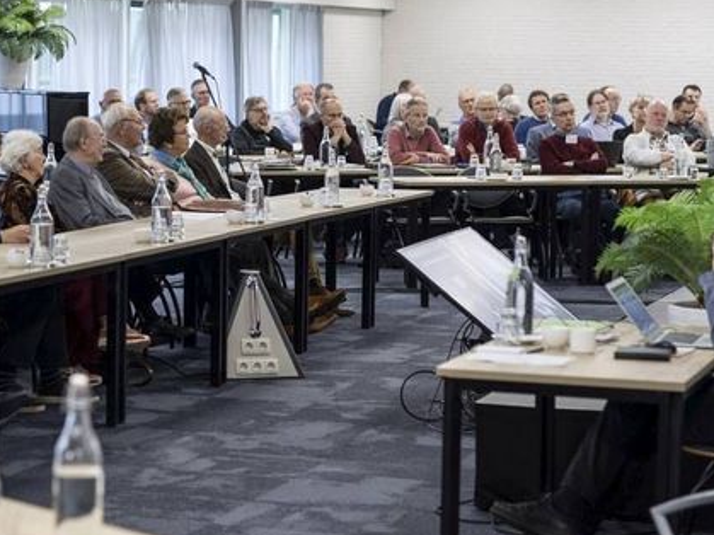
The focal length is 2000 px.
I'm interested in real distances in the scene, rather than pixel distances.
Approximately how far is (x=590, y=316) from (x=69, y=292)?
169 inches

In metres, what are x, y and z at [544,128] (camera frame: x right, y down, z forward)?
(1.48, -1.10, 15.95)

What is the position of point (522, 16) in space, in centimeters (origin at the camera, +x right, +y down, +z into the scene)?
(230, -350, 2791)

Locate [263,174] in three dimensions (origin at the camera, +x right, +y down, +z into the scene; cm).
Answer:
(-71, -70, 1513)

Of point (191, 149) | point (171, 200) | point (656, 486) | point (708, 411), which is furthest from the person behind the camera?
point (191, 149)

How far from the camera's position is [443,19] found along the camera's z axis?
28.3 m

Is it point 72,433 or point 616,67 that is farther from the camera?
point 616,67

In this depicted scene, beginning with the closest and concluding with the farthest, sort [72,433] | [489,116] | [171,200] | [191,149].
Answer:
[72,433], [171,200], [191,149], [489,116]

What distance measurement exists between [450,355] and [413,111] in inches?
209

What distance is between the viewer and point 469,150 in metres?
15.2

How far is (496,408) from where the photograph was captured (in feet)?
22.4

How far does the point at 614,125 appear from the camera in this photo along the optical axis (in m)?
19.4

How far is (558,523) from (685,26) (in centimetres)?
2190

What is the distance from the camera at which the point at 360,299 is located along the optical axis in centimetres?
1320

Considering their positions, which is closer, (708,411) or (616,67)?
(708,411)

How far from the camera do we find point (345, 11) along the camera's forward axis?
89.8ft

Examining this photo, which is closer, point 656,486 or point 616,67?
point 656,486

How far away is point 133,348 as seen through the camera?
32.4 feet

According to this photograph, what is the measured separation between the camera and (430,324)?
39.9 ft

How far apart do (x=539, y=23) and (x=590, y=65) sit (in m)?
0.94

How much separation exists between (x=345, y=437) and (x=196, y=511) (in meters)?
1.57

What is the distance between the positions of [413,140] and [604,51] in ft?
40.8

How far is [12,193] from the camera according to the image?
367 inches
